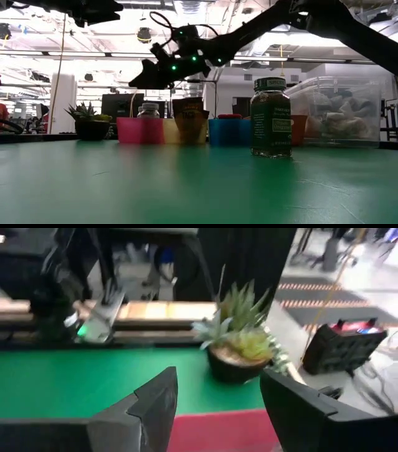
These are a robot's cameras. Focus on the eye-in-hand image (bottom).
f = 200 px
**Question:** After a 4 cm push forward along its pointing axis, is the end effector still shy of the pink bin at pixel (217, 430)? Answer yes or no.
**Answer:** yes

